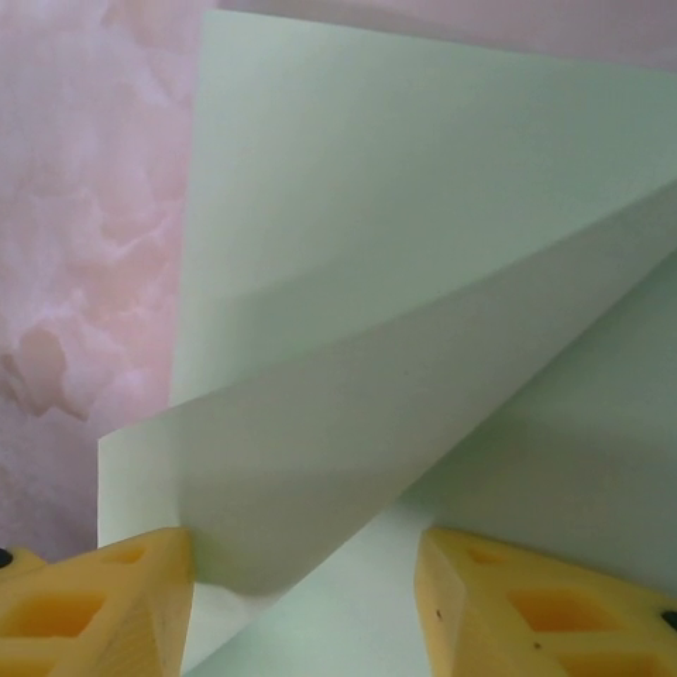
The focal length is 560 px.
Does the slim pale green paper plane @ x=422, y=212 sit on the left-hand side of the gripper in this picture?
No

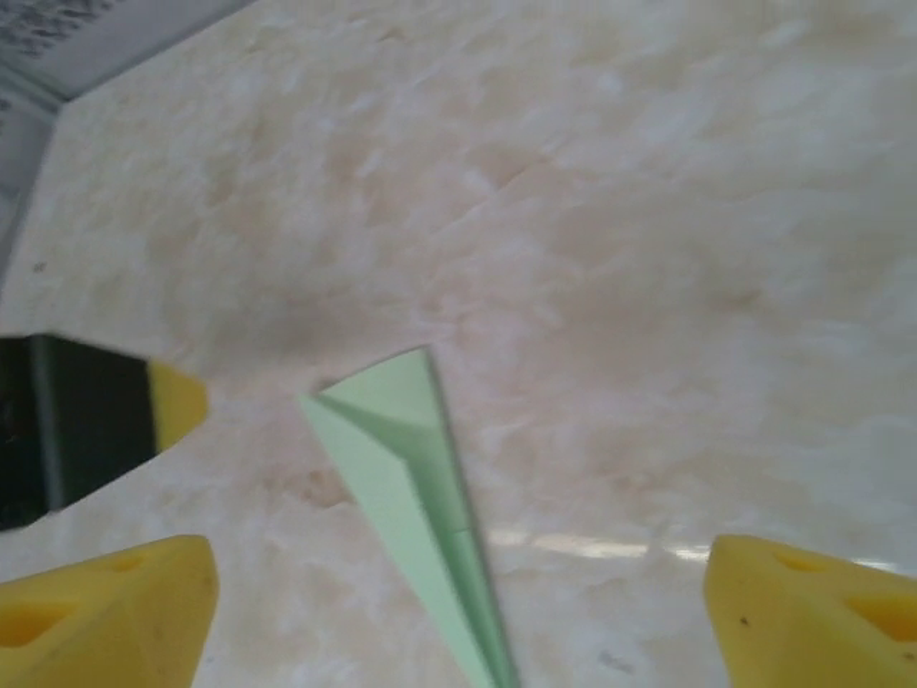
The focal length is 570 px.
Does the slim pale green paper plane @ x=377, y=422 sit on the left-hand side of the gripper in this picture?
Yes

